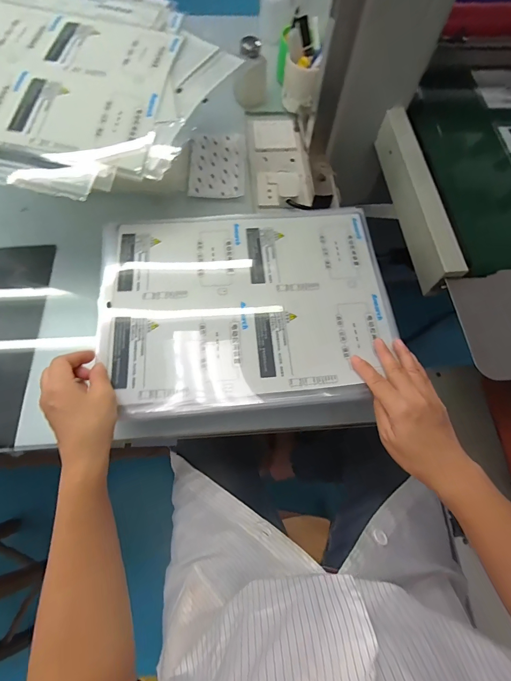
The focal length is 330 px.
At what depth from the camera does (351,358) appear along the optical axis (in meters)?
0.418

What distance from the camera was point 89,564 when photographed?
29.9cm

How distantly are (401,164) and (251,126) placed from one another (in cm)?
32.4

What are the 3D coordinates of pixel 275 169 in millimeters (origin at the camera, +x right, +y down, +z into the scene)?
(42, -355, 695)

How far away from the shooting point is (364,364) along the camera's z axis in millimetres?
399

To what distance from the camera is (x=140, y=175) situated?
0.437 m

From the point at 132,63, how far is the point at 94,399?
1.617 ft

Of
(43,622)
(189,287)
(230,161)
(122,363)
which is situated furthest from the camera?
(230,161)

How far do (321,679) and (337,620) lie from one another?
0.039 meters

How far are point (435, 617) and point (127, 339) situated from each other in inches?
15.87

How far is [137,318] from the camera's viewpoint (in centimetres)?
43.6

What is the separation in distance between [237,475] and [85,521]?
0.888 ft

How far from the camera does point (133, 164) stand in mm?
446

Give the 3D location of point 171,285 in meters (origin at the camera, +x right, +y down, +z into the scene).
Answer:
(-0.115, -0.076, 0.458)

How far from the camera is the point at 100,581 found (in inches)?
11.92

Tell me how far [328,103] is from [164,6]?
12.84 inches

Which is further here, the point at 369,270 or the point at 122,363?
the point at 369,270

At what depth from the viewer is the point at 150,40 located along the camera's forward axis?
1.691 feet

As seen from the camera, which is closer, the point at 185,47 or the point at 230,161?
the point at 185,47

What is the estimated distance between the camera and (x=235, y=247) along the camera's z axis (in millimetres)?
488

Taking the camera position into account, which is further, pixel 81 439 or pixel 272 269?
pixel 272 269

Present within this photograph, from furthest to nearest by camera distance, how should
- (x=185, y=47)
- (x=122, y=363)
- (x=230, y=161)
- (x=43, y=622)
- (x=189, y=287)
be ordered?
1. (x=230, y=161)
2. (x=185, y=47)
3. (x=189, y=287)
4. (x=122, y=363)
5. (x=43, y=622)

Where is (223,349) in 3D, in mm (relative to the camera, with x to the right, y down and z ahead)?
(-41, 11, 427)
